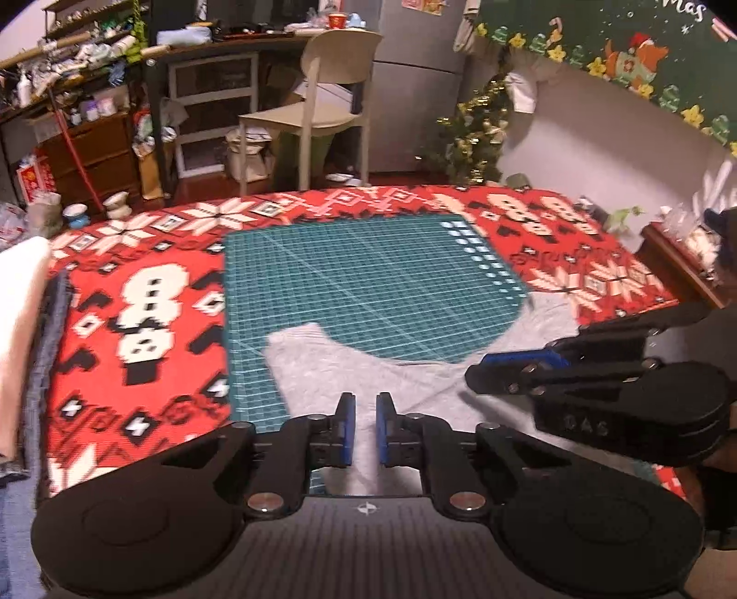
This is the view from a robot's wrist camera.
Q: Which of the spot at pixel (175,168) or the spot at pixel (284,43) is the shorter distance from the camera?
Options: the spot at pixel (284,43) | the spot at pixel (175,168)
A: the spot at pixel (284,43)
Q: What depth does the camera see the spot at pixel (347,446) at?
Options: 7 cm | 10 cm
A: 10 cm
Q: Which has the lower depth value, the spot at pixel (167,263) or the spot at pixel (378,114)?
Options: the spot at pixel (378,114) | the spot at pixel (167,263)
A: the spot at pixel (167,263)
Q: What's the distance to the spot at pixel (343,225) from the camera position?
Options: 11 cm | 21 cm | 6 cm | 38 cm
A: 38 cm
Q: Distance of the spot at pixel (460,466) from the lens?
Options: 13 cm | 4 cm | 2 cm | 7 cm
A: 7 cm
